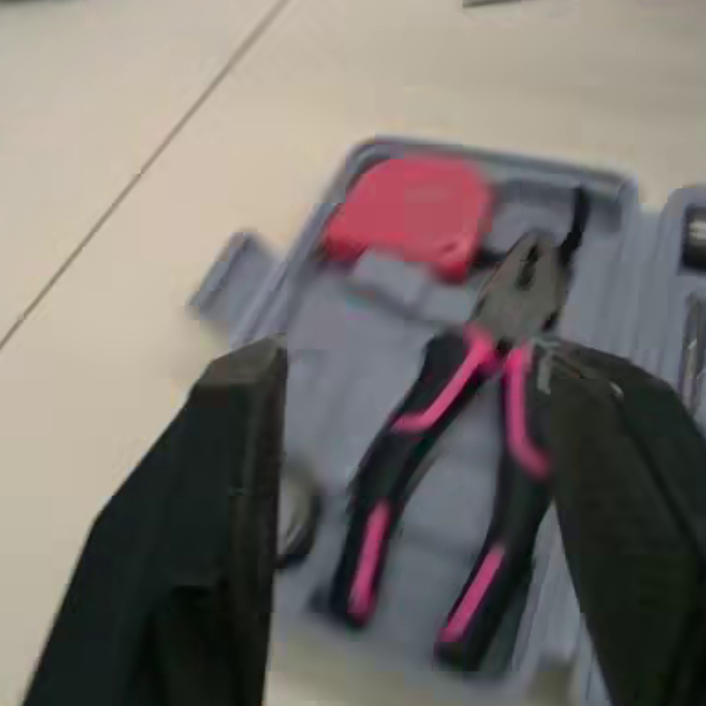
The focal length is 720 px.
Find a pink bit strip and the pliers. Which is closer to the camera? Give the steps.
Pink bit strip: at (494, 560), depth ≈ 19.5 cm
Pliers: at (522, 295), depth ≈ 25.5 cm
Compare the depths: 19.5 < 25.5
Closer to the camera: pink bit strip
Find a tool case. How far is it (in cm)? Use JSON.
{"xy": [355, 322], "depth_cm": 26.4}
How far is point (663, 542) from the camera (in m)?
0.06
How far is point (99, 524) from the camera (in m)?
0.07
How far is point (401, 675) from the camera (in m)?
0.19
